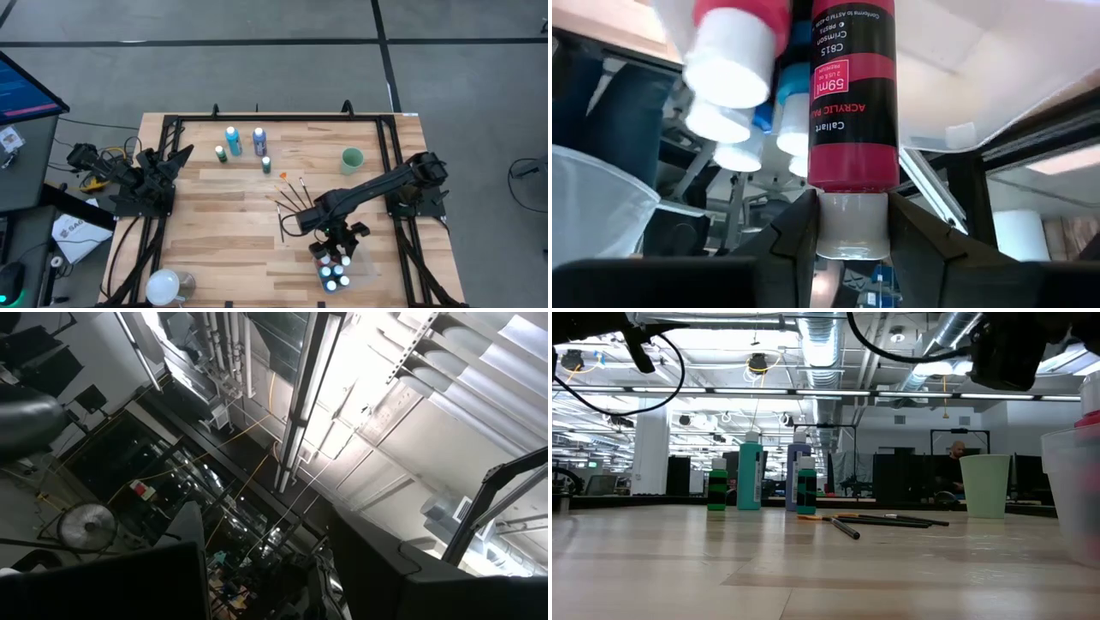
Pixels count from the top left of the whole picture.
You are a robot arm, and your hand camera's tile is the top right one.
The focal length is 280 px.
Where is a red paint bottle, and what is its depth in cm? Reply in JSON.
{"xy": [851, 94], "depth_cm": 9.5}
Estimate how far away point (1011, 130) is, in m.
0.295
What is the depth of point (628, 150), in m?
0.707
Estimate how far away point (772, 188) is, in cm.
301.7
